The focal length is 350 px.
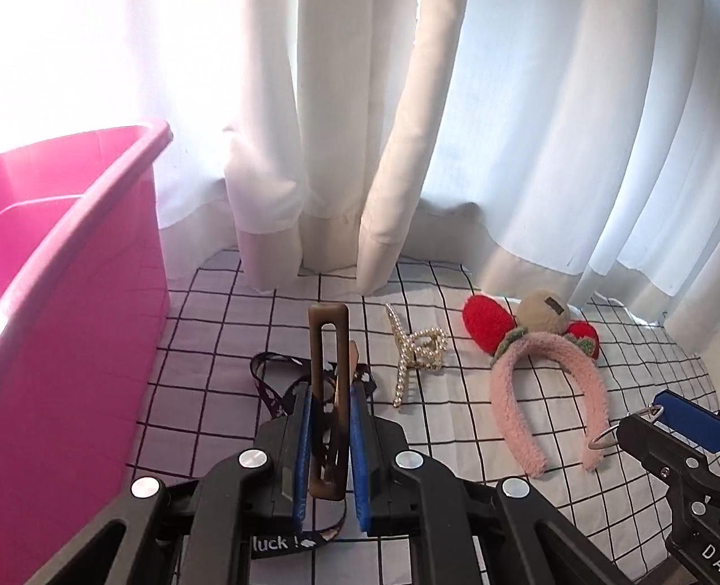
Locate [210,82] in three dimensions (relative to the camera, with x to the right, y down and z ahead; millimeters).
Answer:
(-128, -188, 248)

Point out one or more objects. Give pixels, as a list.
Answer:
- pink bin [19,323]
- brown hair clip [328,357]

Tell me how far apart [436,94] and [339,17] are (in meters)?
0.104

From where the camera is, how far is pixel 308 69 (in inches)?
9.85

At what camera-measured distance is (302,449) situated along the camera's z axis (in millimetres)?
82

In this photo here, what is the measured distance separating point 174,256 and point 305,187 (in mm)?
161

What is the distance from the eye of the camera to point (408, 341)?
30.7 centimetres

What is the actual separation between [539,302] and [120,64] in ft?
1.592

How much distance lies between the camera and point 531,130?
0.992ft

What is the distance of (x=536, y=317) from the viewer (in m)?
0.362

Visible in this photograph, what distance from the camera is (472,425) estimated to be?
28.8 cm

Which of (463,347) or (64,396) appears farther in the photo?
(463,347)

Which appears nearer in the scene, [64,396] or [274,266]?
[64,396]

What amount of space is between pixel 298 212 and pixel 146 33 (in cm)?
23.0

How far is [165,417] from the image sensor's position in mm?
241

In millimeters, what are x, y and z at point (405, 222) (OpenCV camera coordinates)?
(44, -67, 326)

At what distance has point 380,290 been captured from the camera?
392 millimetres

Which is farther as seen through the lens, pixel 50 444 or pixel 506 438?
pixel 506 438
